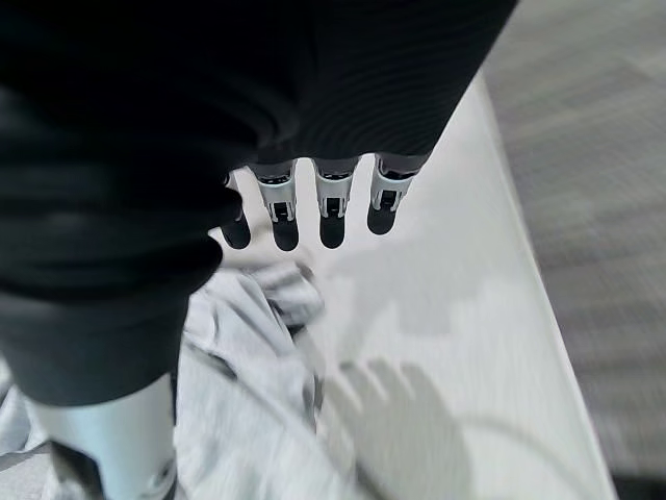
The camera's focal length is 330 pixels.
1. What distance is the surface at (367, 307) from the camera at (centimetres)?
27.9
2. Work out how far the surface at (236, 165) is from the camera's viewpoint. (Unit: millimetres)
70
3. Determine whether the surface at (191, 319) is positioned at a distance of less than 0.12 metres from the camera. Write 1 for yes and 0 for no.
0
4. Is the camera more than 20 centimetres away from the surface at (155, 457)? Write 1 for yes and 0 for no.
0
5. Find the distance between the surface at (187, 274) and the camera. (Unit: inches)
2.6
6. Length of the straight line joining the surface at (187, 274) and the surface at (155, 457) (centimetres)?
5.1
